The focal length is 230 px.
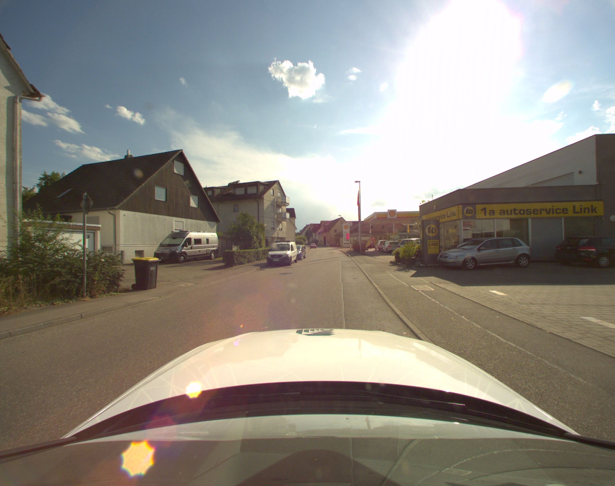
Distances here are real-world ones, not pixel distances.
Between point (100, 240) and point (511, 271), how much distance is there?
21623mm

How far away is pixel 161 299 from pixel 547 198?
62.5 feet

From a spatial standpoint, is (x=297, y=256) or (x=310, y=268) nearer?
(x=310, y=268)

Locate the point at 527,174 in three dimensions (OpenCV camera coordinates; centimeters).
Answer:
(1600, -495, 1711)

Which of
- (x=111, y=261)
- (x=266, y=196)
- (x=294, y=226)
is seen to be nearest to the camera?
(x=111, y=261)

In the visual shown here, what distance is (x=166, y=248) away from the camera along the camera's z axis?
17.2 metres

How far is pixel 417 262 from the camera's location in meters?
14.5

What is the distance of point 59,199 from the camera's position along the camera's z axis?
1944 centimetres

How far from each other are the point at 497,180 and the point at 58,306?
2743 cm

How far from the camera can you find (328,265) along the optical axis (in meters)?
16.5

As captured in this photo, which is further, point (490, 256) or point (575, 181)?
point (575, 181)

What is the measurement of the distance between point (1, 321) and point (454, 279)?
12184mm

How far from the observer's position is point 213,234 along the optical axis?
70.8 ft

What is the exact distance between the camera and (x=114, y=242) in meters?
16.5

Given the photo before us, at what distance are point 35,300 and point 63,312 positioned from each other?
1287 mm

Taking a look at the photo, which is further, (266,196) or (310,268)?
(266,196)

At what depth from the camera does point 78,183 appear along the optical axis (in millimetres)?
21425

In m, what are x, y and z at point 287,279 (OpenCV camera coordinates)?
(-1.06, 1.61, 9.86)

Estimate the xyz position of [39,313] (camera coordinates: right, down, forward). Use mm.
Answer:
(-5729, 1501, 4844)

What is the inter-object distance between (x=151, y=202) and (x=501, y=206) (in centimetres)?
2454

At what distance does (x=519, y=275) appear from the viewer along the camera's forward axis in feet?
30.2

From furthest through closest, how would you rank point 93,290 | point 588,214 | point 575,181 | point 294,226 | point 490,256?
point 294,226, point 575,181, point 588,214, point 490,256, point 93,290

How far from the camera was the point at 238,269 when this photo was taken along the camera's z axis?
47.3 ft
